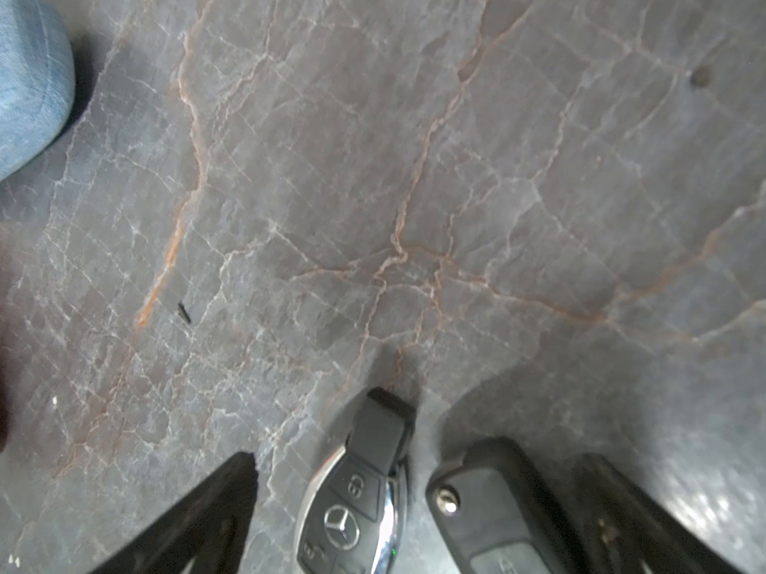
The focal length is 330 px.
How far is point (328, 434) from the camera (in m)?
0.12
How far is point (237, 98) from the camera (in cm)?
12.7
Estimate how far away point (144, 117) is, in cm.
14.2
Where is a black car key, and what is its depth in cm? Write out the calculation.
Position in the image: (349, 523)
Edges: (314, 475), (406, 494)
Apparent span = √((406 − 314)² + (494 − 475)²) = 94 px
Actual span ≈ 3.1 cm
Depth = focal length × actual span / apparent span = 330 × 3.1 / 94 = 10.9 cm
